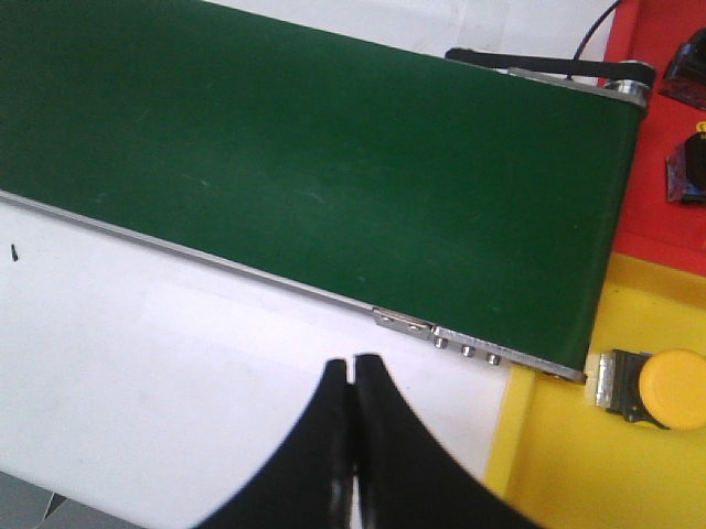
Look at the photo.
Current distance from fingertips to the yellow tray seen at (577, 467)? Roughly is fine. approximately 10 inches
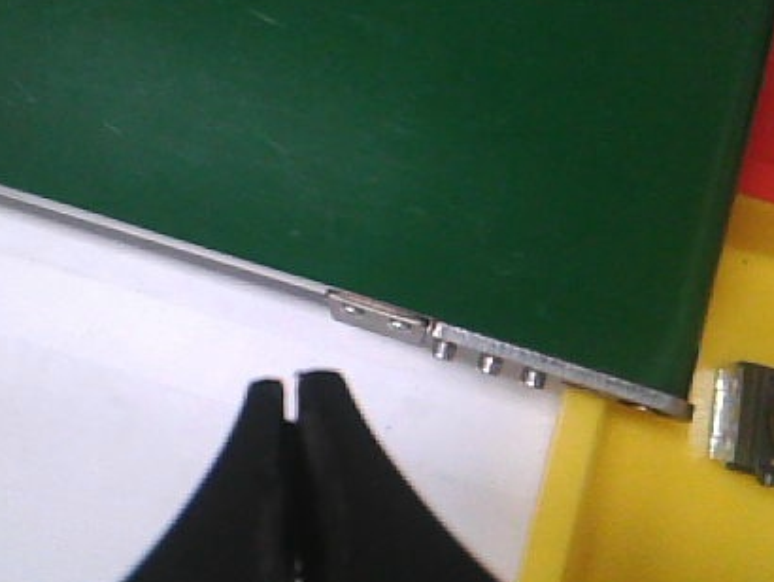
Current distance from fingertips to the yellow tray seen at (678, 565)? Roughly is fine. approximately 10 inches
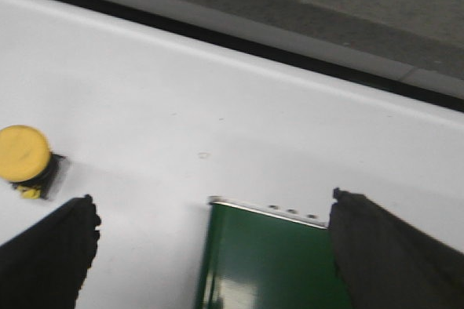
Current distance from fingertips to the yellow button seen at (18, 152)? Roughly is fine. approximately 7 inches
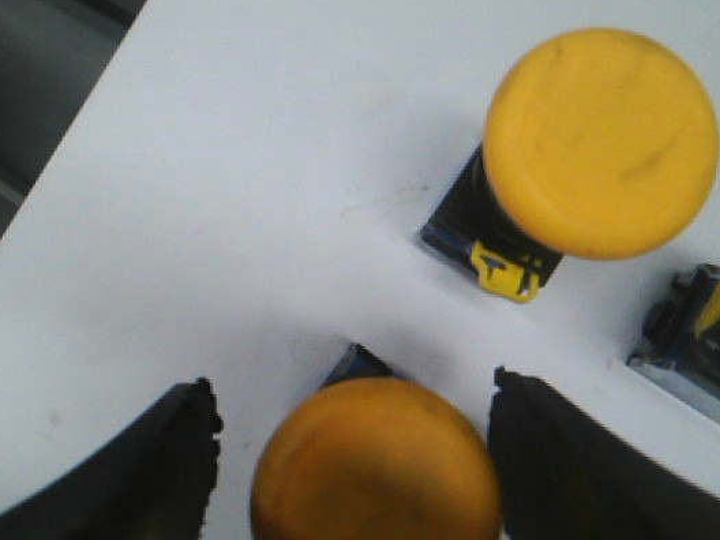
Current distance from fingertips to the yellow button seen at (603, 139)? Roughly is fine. approximately 3 inches
